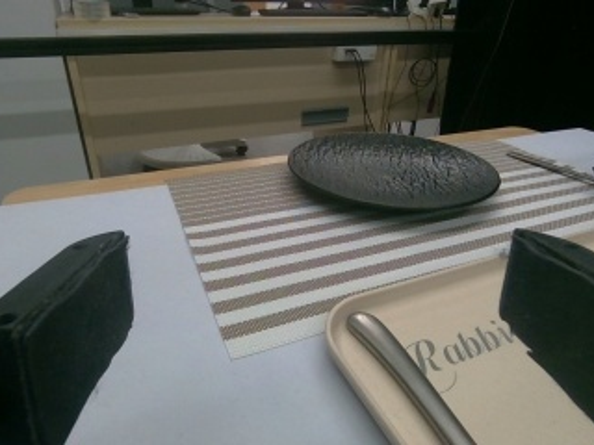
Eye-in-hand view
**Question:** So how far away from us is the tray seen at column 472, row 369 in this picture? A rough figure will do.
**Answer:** 213mm

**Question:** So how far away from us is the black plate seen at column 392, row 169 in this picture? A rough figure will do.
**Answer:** 434mm

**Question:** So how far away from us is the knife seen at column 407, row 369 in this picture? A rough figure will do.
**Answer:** 202mm

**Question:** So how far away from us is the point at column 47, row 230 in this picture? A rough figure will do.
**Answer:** 318mm

